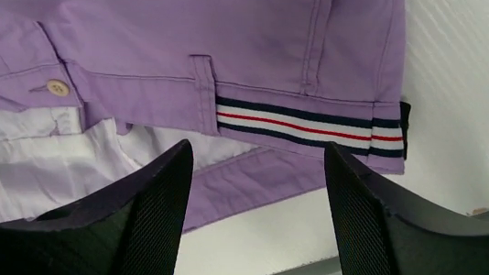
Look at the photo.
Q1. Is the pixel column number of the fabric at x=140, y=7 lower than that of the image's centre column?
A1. yes

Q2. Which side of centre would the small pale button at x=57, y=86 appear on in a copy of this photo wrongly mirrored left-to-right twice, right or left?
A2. left

